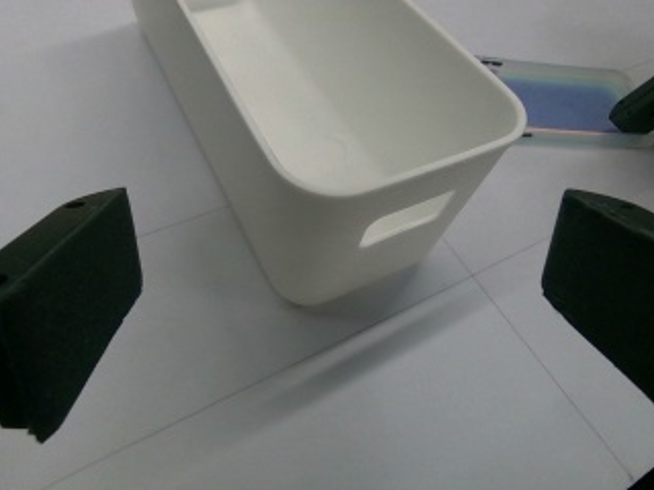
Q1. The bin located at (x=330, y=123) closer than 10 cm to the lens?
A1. no

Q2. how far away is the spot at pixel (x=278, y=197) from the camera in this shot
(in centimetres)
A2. 14.1

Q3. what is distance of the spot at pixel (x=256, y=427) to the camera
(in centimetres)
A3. 18.1

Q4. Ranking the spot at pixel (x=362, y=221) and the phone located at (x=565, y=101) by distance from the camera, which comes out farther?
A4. phone located at (x=565, y=101)

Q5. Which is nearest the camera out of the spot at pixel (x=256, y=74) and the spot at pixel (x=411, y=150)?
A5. spot at pixel (x=411, y=150)

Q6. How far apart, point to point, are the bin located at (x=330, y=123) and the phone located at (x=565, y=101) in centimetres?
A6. 17.8

